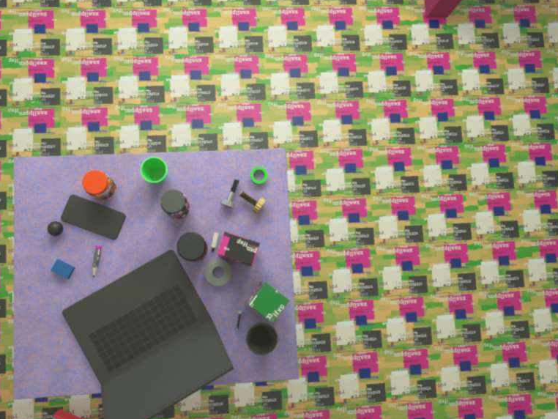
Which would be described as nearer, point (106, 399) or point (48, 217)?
point (106, 399)

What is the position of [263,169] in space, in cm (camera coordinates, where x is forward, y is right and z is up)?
(145.2, -4.4, 11.1)

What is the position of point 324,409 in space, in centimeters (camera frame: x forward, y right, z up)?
(215.7, 18.9, -82.4)

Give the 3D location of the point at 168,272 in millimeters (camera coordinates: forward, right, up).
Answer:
(1401, -298, -170)

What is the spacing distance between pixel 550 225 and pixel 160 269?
1.80 meters

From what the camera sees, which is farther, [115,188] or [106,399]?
[115,188]

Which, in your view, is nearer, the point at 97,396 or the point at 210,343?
the point at 210,343

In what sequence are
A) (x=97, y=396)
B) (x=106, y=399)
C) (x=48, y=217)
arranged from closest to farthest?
(x=106, y=399)
(x=48, y=217)
(x=97, y=396)

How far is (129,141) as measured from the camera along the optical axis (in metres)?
2.22

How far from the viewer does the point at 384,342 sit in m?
2.21

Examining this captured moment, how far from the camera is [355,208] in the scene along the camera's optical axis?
227.2cm

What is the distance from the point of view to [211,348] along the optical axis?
4.276 feet

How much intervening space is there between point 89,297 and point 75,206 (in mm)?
249

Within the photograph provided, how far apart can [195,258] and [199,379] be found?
29.3 cm

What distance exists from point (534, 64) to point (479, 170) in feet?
1.90

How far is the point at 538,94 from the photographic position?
2417mm

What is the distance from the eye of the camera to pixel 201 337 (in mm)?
1352

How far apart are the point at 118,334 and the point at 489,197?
1.71 meters

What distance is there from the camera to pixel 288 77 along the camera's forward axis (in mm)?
2316

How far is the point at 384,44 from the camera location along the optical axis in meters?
2.38

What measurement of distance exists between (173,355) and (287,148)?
1.18 metres

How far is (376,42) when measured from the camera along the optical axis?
2374mm

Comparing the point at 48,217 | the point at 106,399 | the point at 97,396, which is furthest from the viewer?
the point at 97,396
